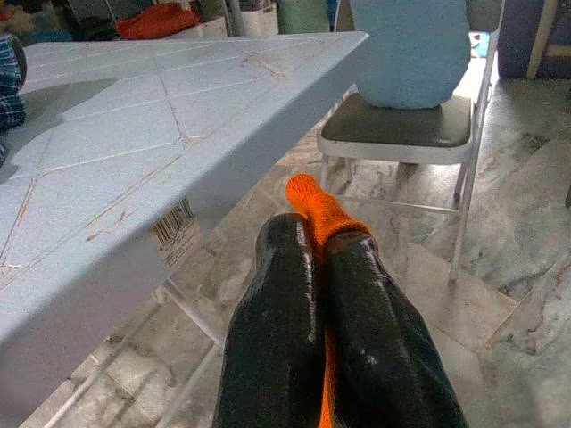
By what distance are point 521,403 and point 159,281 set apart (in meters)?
0.848

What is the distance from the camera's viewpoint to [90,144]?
29.8 cm

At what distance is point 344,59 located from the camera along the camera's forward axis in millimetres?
382

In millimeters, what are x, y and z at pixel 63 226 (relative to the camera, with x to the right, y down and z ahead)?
(-129, 7, 207)

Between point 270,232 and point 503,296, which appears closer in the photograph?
point 270,232

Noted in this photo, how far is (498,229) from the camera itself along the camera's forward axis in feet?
3.492

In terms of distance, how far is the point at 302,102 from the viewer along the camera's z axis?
0.317 meters

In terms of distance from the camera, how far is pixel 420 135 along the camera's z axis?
834mm

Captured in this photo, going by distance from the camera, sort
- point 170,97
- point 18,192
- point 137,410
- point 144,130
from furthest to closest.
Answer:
1. point 137,410
2. point 170,97
3. point 144,130
4. point 18,192

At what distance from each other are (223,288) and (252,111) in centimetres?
81.2

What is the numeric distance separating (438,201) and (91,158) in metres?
1.122

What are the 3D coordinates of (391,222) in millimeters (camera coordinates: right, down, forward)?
(332, 23, 1152)

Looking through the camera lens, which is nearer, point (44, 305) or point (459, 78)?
point (44, 305)

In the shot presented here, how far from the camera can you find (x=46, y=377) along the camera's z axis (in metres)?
0.164

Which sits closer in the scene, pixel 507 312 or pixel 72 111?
pixel 72 111

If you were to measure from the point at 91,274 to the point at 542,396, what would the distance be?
0.916 m

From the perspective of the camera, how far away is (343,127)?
0.899 m

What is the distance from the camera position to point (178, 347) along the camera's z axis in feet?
3.086

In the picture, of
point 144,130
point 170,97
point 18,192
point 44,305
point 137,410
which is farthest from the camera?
point 137,410

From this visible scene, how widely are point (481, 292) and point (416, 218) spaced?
1.012 ft

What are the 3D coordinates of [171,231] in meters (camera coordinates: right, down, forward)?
(-0.069, 0.010, 0.214)

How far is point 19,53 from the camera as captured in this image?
0.385m

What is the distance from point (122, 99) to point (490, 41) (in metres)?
0.875
